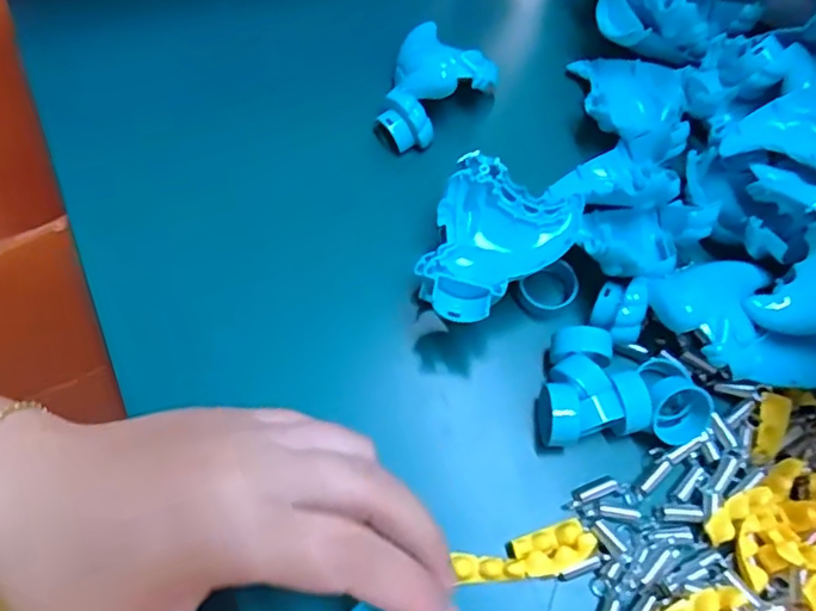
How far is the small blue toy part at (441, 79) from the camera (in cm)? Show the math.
Edge pixels: (461, 49), (395, 153)
Physical span: about 6.2 cm
Apparent span = sqrt((461 - 395)^2 + (153 - 49)^2) = 123 px
Focal length: about 680 px
Depth = focal length * physical span / apparent span = 680 * 6.2 / 123 = 34.3 cm
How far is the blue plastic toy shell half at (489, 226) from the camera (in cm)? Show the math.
Edge pixels: (506, 167), (438, 314)
Physical span: about 6.7 cm
Apparent span = sqrt((506 - 438)^2 + (314 - 167)^2) = 162 px
Depth = focal length * physical span / apparent span = 680 * 6.7 / 162 = 28.1 cm
